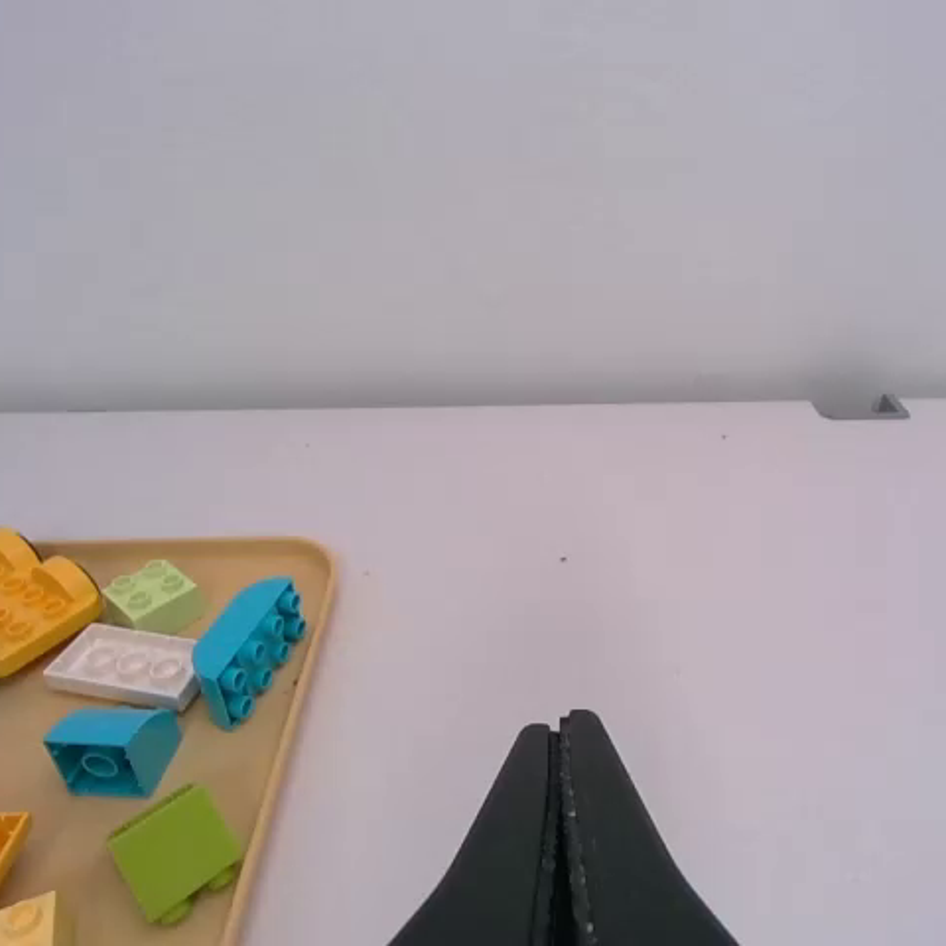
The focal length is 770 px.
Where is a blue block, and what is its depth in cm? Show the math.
Pixel: (249, 641)
Edges: (207, 703), (289, 580)
Span in the image = sqrt((289 - 207)**2 + (703 - 580)**2) = 148 px
True span ~ 6.2 cm
Distance from the camera = focal length * true span / span in the image = 770 * 6.2 / 148 = 32.3 cm
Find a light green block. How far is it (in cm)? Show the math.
Pixel: (156, 600)
Edges: (105, 597), (203, 597)
Span in the image = 203 - 105 = 98 px
True span ~ 4.4 cm
Distance from the camera = focal length * true span / span in the image = 770 * 4.4 / 98 = 34.6 cm
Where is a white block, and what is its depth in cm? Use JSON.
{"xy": [121, 665], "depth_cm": 33.2}
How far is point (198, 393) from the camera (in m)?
0.578
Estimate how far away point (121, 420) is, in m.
0.545
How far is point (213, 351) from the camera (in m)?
0.562
